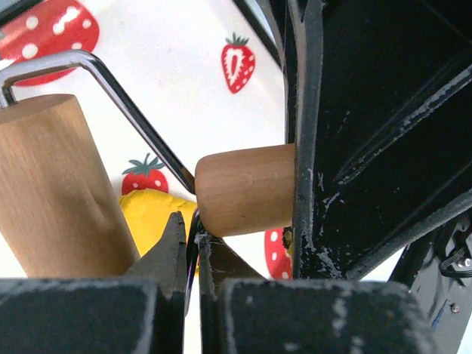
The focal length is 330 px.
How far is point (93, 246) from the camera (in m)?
0.106
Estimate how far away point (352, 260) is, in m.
0.089
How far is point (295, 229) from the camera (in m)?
0.092
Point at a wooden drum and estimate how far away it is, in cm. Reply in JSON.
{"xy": [39, 196], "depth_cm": 9.5}
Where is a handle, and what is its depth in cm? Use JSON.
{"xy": [242, 189], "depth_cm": 9.8}
